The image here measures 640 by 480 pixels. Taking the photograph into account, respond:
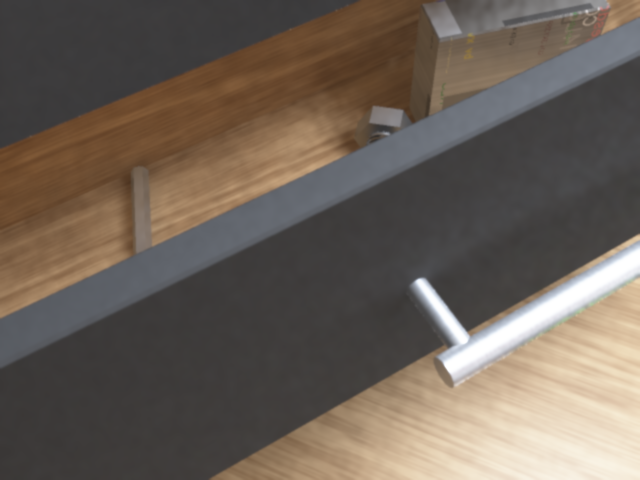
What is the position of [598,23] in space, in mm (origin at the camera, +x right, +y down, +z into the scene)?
(124, -96, 329)

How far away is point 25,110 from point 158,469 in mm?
136

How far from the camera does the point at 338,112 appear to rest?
383 millimetres

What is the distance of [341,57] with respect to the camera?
1.253 ft

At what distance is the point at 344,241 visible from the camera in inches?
7.82

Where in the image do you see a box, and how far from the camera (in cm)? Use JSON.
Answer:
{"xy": [492, 44], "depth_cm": 32.3}

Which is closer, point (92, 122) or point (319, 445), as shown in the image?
point (92, 122)

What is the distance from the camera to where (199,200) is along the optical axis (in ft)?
1.163

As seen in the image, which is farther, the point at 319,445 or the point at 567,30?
the point at 319,445

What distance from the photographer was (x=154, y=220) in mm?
349

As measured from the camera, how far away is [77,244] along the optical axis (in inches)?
13.50

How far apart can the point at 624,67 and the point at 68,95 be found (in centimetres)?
14.9

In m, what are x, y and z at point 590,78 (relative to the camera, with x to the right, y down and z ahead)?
(0.074, -0.044, 0.203)

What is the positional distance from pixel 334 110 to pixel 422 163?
0.201 meters

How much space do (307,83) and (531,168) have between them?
0.183 meters

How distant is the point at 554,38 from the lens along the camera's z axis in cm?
33.0

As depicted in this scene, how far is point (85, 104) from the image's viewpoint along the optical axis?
0.174 m
